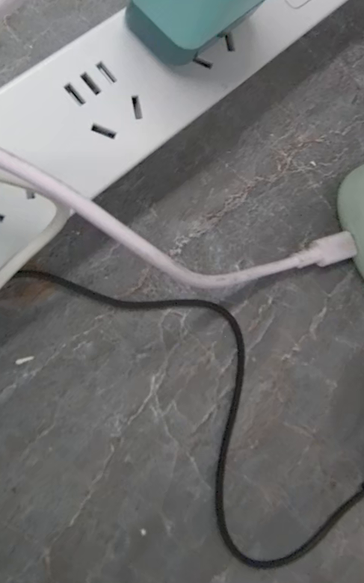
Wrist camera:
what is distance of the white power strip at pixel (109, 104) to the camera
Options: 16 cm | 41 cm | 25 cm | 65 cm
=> 16 cm
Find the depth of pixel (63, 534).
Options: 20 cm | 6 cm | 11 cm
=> 20 cm
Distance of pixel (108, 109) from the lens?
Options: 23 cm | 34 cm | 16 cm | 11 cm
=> 16 cm
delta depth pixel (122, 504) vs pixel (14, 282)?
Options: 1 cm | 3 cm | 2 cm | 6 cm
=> 3 cm
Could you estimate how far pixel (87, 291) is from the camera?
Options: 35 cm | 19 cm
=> 19 cm
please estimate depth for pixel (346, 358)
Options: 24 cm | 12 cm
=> 24 cm
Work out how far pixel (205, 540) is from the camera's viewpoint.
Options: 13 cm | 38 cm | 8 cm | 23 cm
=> 23 cm
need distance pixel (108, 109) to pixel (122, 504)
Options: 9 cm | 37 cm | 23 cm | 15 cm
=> 15 cm
